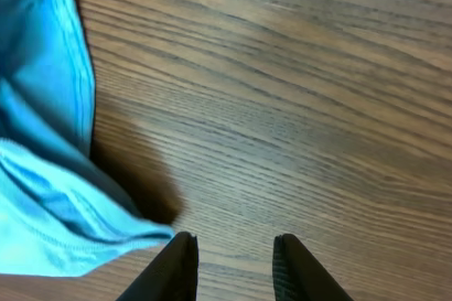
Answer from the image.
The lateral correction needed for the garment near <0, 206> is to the left.
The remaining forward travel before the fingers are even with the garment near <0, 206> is 11.0 cm.
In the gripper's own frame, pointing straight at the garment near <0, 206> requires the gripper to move down.
